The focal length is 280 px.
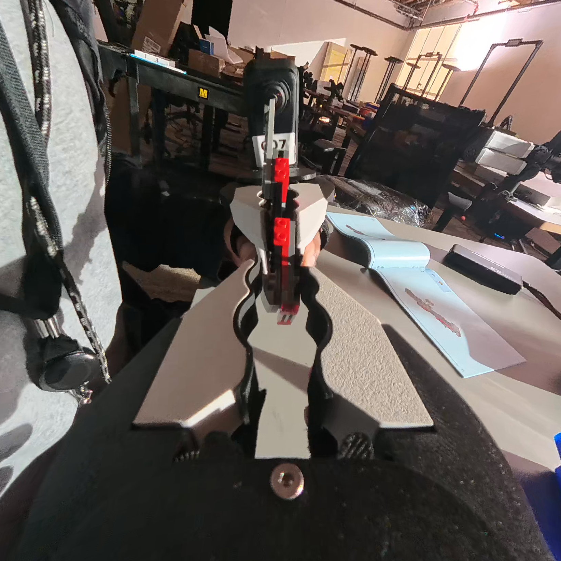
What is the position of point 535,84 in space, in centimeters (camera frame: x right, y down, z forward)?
(372.3, -284.1, 404.6)

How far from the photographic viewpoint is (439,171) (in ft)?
4.177

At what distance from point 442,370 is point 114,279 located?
1.113 ft

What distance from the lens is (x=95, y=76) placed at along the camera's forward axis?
219mm

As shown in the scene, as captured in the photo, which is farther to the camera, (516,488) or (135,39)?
(135,39)

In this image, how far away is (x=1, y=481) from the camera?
5.77 inches

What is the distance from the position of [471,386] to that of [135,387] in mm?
332

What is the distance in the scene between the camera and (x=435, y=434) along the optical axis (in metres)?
0.060

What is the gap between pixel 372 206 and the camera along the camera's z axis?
99.1 cm

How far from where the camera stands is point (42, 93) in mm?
155

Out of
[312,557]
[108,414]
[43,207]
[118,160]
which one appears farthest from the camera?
[118,160]

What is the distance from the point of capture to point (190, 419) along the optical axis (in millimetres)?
63

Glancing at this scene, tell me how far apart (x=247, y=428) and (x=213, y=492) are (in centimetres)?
16.7

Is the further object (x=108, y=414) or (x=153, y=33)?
(x=153, y=33)

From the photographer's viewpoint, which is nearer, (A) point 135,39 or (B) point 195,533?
(B) point 195,533

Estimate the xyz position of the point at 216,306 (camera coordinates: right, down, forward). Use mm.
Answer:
(-23, 10, 102)

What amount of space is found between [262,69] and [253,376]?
24.4 centimetres

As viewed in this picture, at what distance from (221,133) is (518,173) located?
3814 mm

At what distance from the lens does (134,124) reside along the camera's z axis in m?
1.649

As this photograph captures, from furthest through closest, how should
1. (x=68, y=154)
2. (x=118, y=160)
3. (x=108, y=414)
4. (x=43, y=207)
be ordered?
(x=118, y=160) > (x=68, y=154) > (x=43, y=207) > (x=108, y=414)

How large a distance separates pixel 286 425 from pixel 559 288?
683 millimetres

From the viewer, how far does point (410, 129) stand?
1.326 m

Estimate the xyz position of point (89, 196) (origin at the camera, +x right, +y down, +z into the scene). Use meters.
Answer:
(-0.137, -0.060, 0.206)
